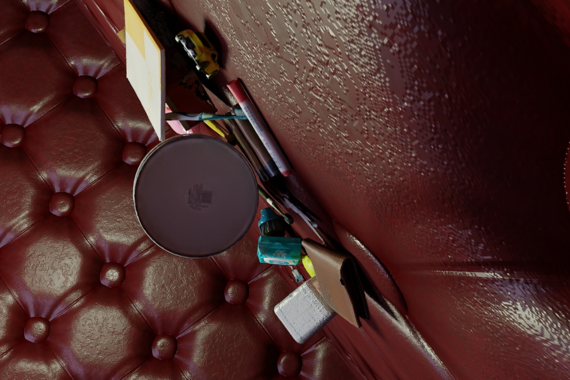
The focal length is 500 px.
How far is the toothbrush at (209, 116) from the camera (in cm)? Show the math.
Edges: (165, 115), (244, 113)
True size across the view ≈ 11.3 cm
Size in the image = √((244 - 165)² + (115 - 113)²) = 79 px
Distance from the camera = focal length · true size / size in the image = 500 · 11.3 / 79 = 71.5 cm
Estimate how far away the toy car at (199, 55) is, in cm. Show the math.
Edges: (184, 30), (216, 74)
True size across the view ≈ 6.7 cm
Size in the image = √((216 - 184)² + (74 - 30)²) = 54 px
Distance from the camera = focal length · true size / size in the image = 500 · 6.7 / 54 = 62.0 cm
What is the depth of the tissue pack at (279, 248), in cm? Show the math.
Edges: (257, 248), (302, 251)
True size across the view ≈ 9.9 cm
Size in the image = √((302 - 257)² + (251 - 248)²) = 45 px
Distance from the camera = focal length · true size / size in the image = 500 · 9.9 / 45 = 110.0 cm
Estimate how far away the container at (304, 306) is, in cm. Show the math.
Edges: (275, 314), (317, 279)
True size across the view ≈ 10.6 cm
Size in the image = √((317 - 275)² + (314 - 279)²) = 55 px
Distance from the camera = focal length · true size / size in the image = 500 · 10.6 / 55 = 96.4 cm
